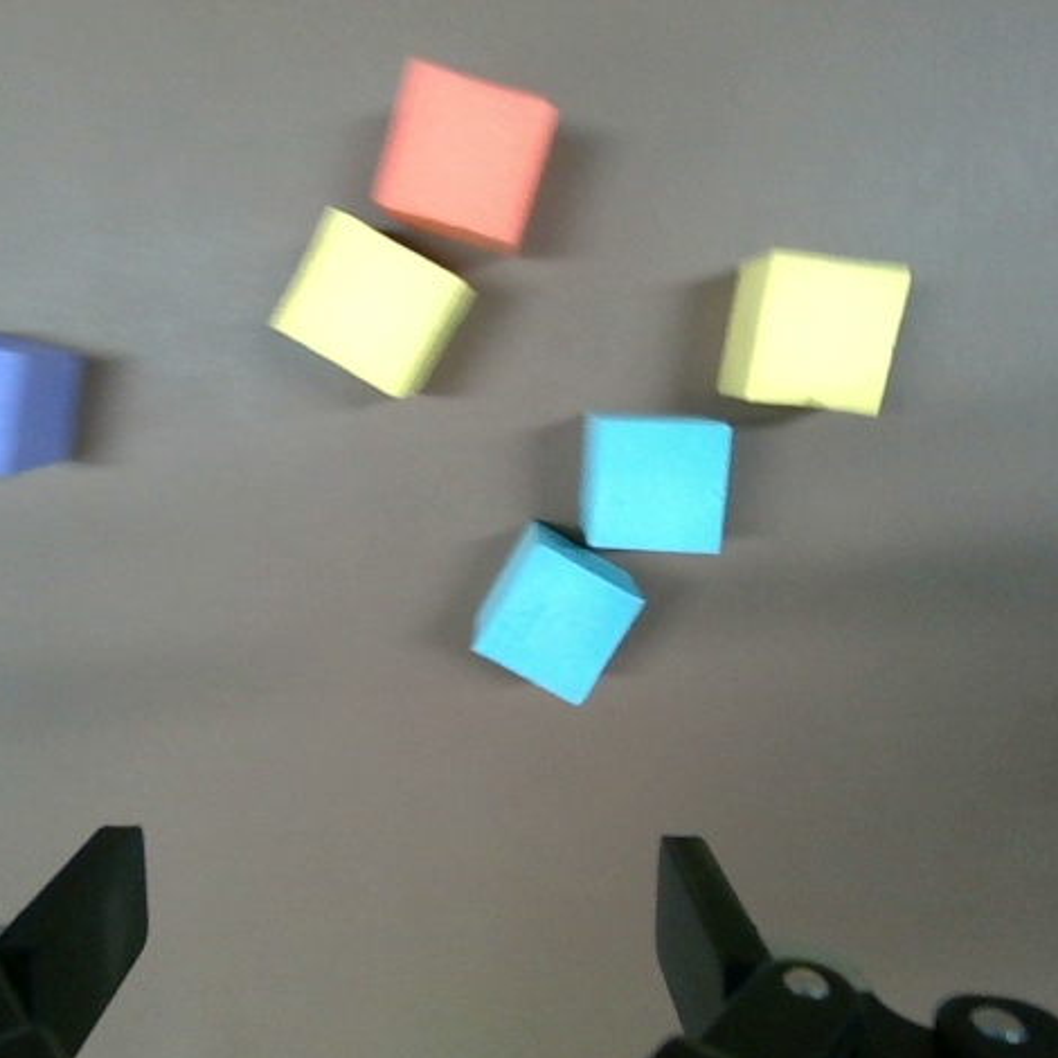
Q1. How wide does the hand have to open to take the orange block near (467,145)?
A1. 6.7 cm.

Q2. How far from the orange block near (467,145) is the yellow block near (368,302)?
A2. 7.8 cm.

